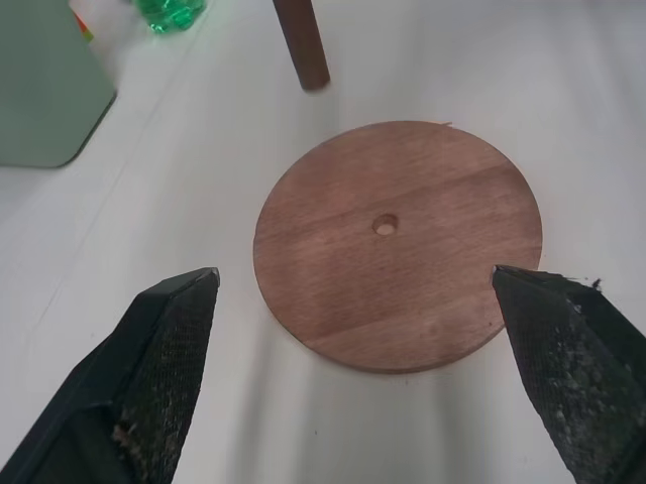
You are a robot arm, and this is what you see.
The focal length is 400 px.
What's farther from the viewpoint: the spot at (288,396) or the spot at (593,17)?
spot at (593,17)
Estimate the depth separation of the spot at (258,163) relative to the spot at (333,253). Answer in cm. Just the number.
6.0
Range to the spot at (4,280)? Answer in cm. Just the number.
28.0
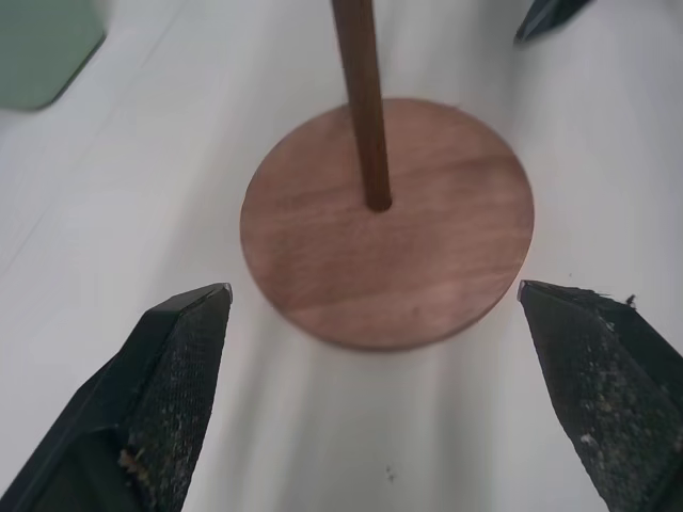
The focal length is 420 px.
What's farther from the viewpoint: the spot at (161,482) or the spot at (189,228)?
spot at (189,228)
Estimate the depth separation of the spot at (334,171) relative to the spot at (467,462). Answer in cm. Just the number.
6.0
Range to the spot at (636,460)? Answer in cm. Just the number.
6.4
